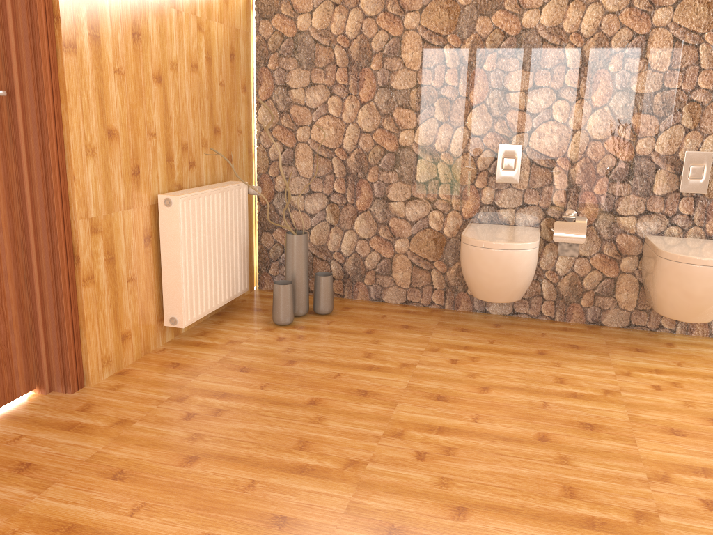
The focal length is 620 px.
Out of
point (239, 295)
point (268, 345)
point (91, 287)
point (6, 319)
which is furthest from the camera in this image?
point (239, 295)

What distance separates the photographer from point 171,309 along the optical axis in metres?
2.79

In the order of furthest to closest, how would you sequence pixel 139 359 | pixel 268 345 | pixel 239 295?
pixel 239 295 → pixel 268 345 → pixel 139 359

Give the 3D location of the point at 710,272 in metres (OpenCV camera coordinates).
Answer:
(1.49, 0.02, 2.60)

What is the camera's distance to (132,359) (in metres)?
2.65

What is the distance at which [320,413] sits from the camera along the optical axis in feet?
7.37

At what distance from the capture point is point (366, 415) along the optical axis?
2.24 m

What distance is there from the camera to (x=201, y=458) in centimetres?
193

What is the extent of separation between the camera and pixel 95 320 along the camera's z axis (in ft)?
7.86

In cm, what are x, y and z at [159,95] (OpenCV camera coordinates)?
(-85, -74, 267)

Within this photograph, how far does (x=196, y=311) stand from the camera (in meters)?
2.89

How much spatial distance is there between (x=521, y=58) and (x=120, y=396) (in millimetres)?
2423

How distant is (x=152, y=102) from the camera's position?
2.62 m

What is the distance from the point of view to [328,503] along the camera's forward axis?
5.66ft

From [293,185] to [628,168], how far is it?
1.79 metres

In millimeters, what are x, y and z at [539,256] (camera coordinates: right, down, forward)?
(971, -57, 3281)

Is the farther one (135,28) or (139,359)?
(139,359)

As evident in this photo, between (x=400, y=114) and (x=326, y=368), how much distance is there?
147 centimetres

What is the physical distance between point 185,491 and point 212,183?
1789 mm

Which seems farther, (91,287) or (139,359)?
(139,359)

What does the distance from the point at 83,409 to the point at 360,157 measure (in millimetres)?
1925

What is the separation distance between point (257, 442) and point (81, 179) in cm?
114

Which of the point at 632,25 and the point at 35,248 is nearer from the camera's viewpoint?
the point at 35,248
